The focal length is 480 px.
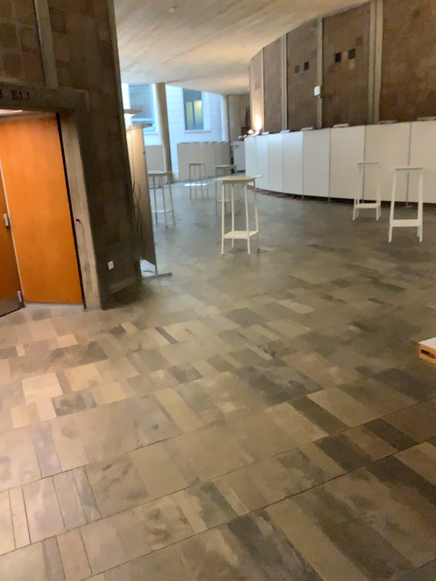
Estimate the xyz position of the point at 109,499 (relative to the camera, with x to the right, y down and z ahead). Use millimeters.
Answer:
(-532, 1061, 2389)

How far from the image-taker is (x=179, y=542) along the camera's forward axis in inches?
83.0

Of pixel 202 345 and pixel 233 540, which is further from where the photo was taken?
pixel 202 345

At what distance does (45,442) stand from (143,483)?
757 millimetres

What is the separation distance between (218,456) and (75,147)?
134 inches

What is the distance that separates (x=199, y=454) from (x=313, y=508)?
712mm

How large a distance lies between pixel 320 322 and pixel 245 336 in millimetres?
750

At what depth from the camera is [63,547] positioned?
2115mm

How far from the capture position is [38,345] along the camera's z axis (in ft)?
14.5

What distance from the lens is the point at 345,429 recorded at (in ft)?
9.37

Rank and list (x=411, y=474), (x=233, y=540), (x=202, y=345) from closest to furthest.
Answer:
1. (x=233, y=540)
2. (x=411, y=474)
3. (x=202, y=345)

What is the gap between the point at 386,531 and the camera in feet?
6.88

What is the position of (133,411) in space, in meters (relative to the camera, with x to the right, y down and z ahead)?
(-0.55, 0.83, 3.18)

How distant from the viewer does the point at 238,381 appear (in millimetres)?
3518

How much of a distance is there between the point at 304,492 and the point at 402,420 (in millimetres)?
894

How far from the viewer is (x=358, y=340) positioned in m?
4.09

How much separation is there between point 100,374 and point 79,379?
15 cm

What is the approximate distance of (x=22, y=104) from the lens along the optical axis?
4176mm

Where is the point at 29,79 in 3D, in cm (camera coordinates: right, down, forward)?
(-173, -189, 448)

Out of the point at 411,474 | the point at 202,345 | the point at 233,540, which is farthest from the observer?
the point at 202,345

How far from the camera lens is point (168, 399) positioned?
331 cm
